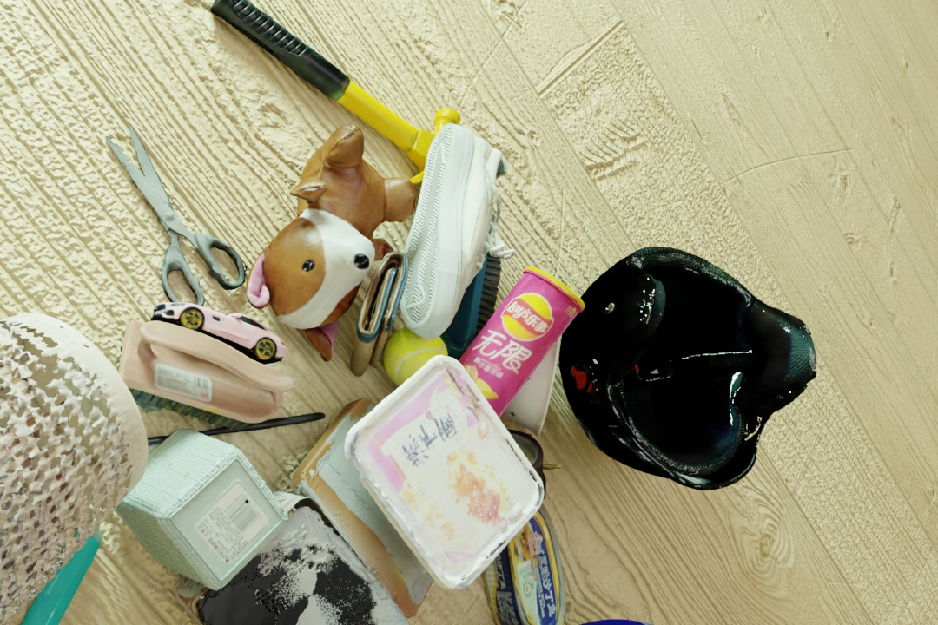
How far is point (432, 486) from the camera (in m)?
0.684
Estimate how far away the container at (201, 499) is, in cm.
62.3
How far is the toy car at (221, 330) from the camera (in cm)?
69.8
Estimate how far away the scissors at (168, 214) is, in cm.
71.1
